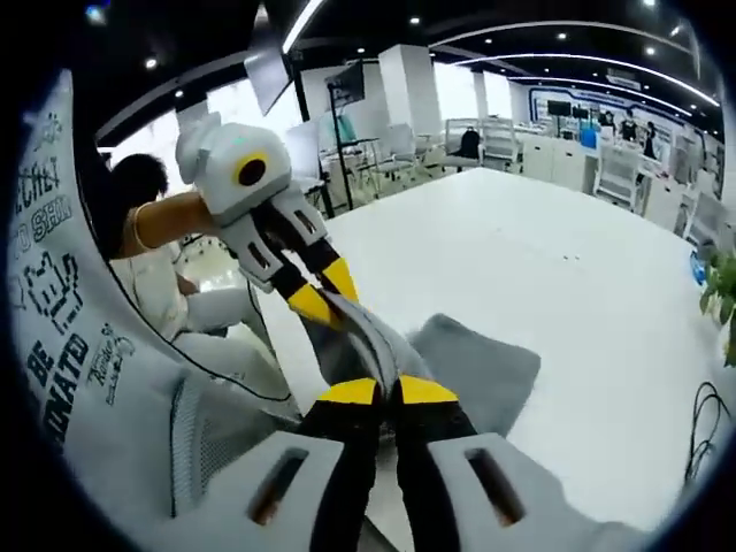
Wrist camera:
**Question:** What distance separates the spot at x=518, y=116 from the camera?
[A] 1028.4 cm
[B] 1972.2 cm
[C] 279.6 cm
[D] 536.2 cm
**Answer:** D

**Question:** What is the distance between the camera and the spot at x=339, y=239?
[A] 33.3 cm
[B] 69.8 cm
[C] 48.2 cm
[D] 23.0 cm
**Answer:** B

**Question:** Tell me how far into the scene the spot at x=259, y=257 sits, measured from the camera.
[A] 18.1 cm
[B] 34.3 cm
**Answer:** A

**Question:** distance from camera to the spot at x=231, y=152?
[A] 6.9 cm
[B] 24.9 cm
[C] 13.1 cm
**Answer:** C

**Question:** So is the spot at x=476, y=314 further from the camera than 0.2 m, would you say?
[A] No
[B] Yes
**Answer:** B

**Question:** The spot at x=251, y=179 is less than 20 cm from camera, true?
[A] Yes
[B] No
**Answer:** A

